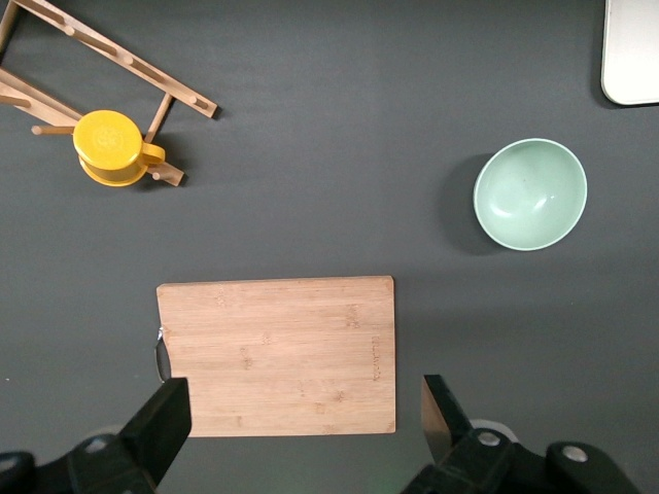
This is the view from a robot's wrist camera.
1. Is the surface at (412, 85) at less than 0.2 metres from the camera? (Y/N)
N.
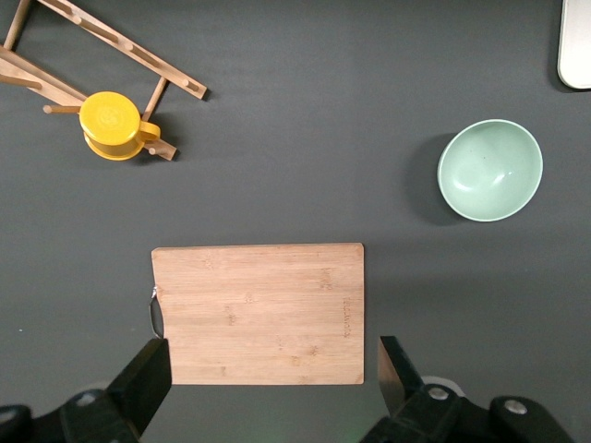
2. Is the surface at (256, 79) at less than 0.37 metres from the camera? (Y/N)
N.
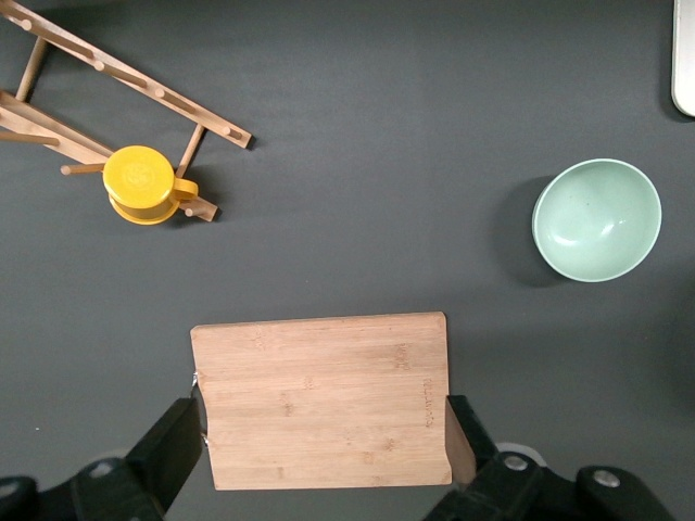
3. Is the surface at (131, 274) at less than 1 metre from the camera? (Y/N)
Y.
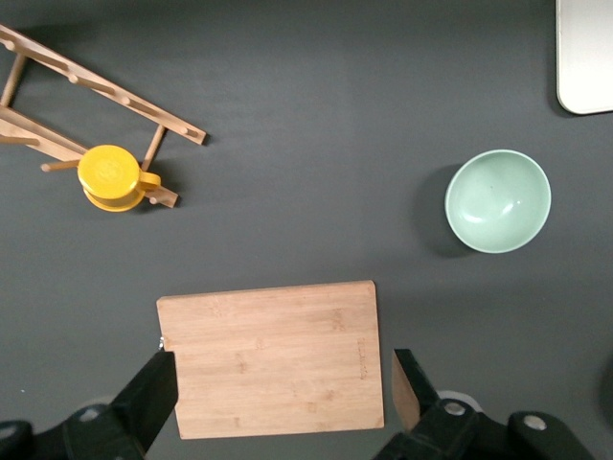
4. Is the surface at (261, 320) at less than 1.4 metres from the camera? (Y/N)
Y.
